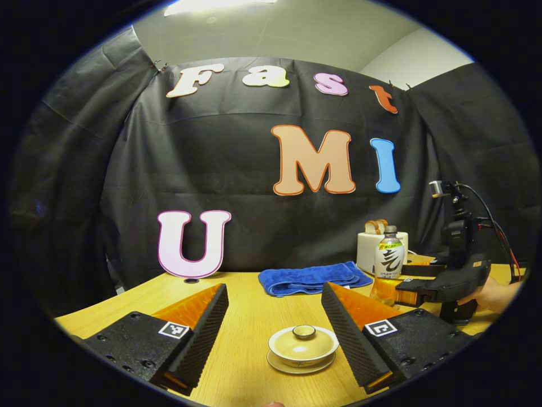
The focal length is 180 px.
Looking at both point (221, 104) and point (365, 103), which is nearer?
point (221, 104)

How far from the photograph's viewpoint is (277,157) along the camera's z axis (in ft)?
2.328

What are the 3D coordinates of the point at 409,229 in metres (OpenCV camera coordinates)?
(0.738, 0.154, 0.757)

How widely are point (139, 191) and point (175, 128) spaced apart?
0.372m

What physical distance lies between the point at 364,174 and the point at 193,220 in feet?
2.636

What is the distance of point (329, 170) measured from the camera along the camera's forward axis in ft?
2.372

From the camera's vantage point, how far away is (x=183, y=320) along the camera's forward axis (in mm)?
79

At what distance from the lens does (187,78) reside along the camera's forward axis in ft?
2.354

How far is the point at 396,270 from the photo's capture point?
286 millimetres

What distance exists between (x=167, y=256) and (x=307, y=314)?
56.7cm

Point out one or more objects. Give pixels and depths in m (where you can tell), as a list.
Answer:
- bottle (389, 259): 0.294 m
- lidded yellow teacup (302, 346)
- wooden table (252, 316): 0.333 m

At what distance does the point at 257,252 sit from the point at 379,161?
757mm

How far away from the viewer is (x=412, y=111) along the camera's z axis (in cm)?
83.0

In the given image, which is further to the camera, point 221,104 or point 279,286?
point 221,104

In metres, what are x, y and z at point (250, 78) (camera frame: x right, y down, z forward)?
(-0.113, -0.747, 0.736)

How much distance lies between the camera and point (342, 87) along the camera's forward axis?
801 millimetres

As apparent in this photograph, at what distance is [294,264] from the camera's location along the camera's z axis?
740 mm

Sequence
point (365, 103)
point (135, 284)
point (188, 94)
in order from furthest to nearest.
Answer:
point (365, 103) → point (188, 94) → point (135, 284)
